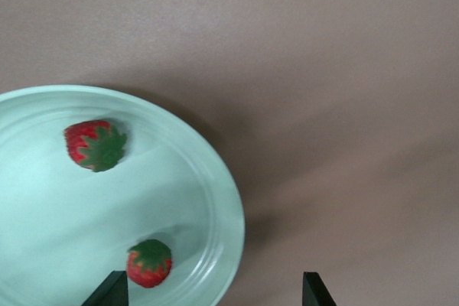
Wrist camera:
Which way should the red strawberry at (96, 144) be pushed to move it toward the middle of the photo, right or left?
right
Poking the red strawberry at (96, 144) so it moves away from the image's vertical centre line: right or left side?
right
